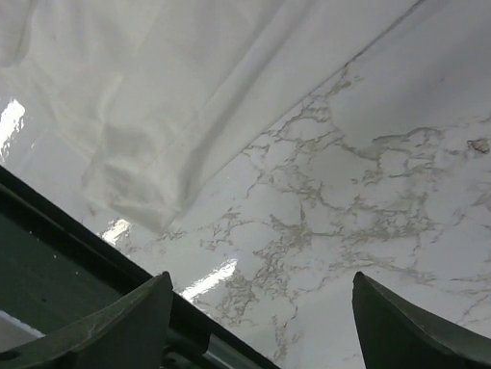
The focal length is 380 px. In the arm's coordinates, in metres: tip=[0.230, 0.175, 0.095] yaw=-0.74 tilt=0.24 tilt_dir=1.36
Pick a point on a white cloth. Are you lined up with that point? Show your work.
White cloth: at (159, 87)
Spot straight below the gripper: (279, 176)
Offset right in the picture ≈ -0.062 m
Offset up in the picture ≈ 0.049 m
Picture right, in the arm's axes = (cos(yaw), sin(yaw)) = (cos(-0.74), sin(-0.74)) = (0.738, -0.674)
Picture up, in the arm's axes = (-sin(yaw), cos(yaw)) = (0.674, 0.738)
Move = offset right * picture right + offset up * picture up = -0.062 * (0.738, -0.674) + 0.049 * (0.674, 0.738) = (-0.013, 0.078) m
New position = tip + move = (0.230, 0.175) + (-0.013, 0.078) = (0.217, 0.253) m
Distance to move = sqrt((-0.013)^2 + 0.078^2) = 0.079 m
Lined up (within 0.02 m)? 0.079 >= 0.02, so no
